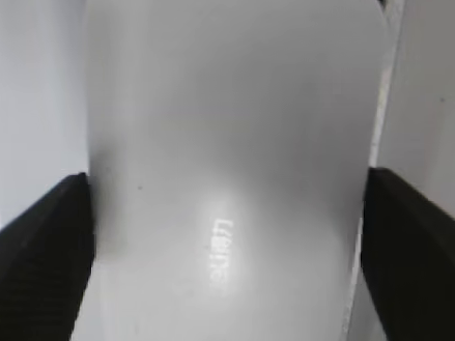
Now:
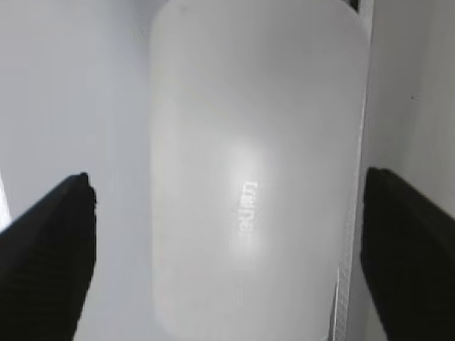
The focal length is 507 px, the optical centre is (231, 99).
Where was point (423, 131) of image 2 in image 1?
[449, 142]
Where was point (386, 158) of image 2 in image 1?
[400, 173]
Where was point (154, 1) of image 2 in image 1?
out of view
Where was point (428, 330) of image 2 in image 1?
on the gripper
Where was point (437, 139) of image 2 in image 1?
out of view
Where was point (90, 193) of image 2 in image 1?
on the gripper
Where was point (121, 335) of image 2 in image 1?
out of view
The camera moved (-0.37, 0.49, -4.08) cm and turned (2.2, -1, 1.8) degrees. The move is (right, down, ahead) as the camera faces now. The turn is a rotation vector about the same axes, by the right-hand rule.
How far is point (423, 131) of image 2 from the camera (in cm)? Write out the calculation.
Same point in image 1: (449, 142)
Lens distortion: small
Corrected for the turn = (449, 142) rotated by (-2.2, 1, -1.8) degrees = (462, 155)
Shift in x = 462 - 423 = 39 px
Pixels from centre = 462 - 231 = 231 px
Depth = (focal length * move right - pixels from centre * move ahead) / shift = (507 * (-0.37) - 231 * (-4.08)) / 39 = (-187.59 - (-942.48)) / 39 = 754.89 / 39 = 19.4 cm
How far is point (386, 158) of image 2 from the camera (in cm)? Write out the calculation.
Same point in image 1: (400, 173)
Lens distortion: small
Corrected for the turn = (400, 173) rotated by (-2.2, 1, -1.8) degrees = (414, 188)
Shift in y = 188 - 158 = 30 px
Pixels from centre = 188 - 99 = 89 px
Depth = (focal length * move down - pixels from centre * move ahead) / shift = (507 * 0.49 - 89 * (-4.08)) / 30 = (248.43 - (-363.12)) / 30 = 611.55 / 30 = 20.4 cm
